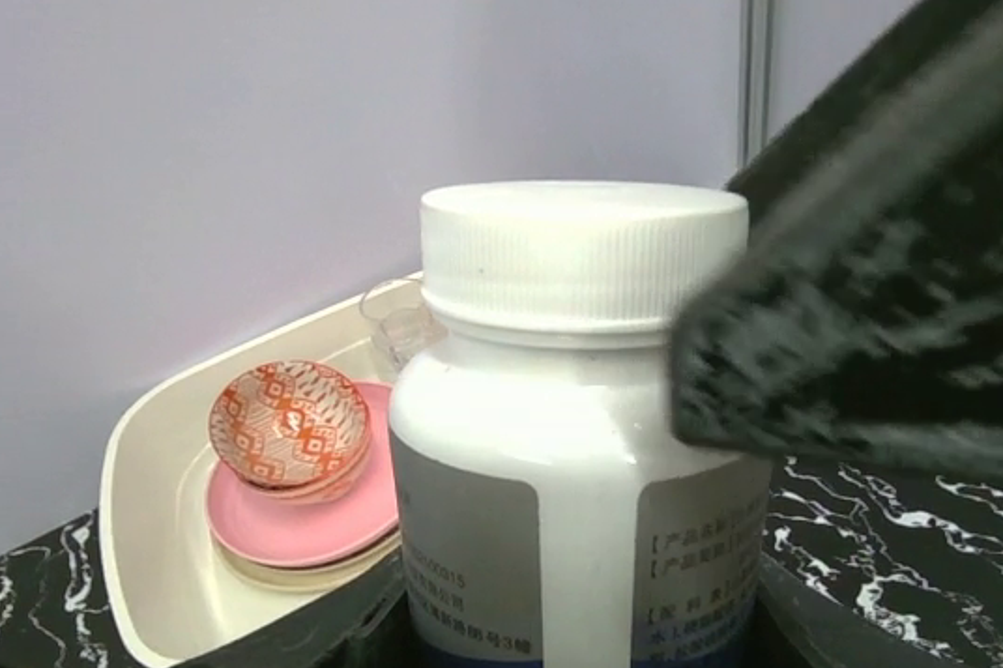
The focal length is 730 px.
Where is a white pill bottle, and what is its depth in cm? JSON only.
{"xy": [582, 549], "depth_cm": 7.8}
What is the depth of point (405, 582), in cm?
10.5
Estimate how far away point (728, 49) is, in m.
0.776
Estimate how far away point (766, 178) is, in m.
0.103
